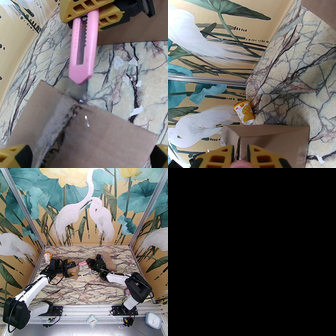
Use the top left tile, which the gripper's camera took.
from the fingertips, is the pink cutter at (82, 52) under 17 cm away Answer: Yes
